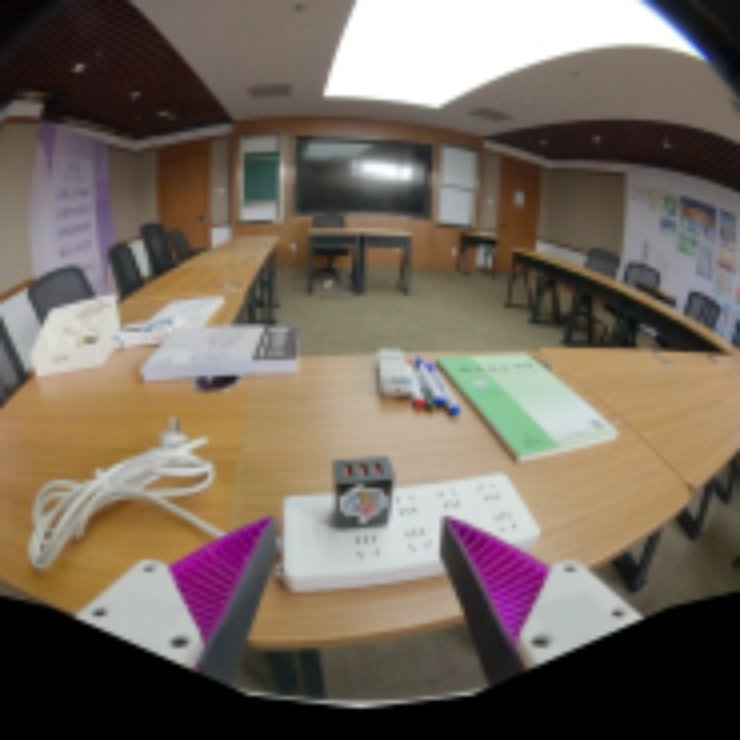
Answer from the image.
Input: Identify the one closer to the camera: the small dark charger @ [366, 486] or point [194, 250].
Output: The small dark charger @ [366, 486].
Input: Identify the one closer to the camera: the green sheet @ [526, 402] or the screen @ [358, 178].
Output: The green sheet.
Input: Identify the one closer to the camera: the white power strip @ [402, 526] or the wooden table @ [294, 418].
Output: The white power strip.
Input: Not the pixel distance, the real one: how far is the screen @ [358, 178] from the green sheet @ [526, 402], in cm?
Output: 552.7 cm.
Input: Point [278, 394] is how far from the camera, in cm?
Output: 51.0 cm.
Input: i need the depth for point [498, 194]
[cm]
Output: 568.6 cm.
